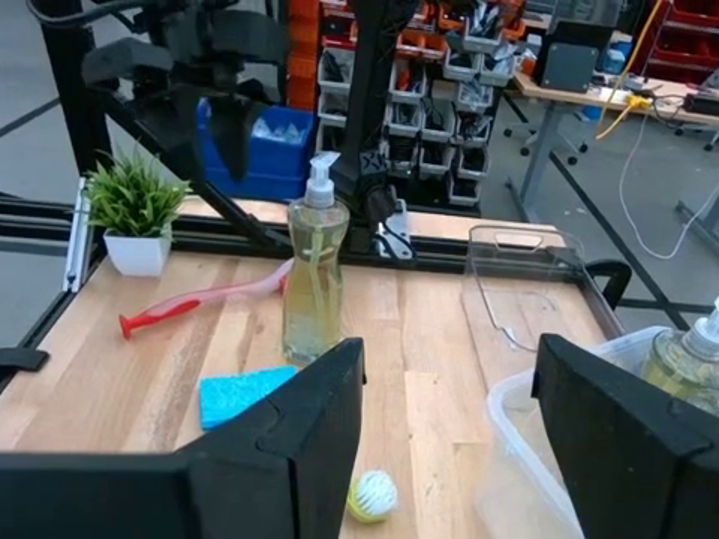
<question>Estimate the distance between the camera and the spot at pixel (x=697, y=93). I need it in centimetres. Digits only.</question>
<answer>220.0</answer>
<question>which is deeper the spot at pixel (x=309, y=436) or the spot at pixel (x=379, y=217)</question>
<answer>spot at pixel (x=379, y=217)</answer>
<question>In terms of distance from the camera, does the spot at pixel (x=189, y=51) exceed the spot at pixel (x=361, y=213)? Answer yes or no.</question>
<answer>no</answer>
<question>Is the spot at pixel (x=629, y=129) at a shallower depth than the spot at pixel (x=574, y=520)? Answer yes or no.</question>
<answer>no</answer>
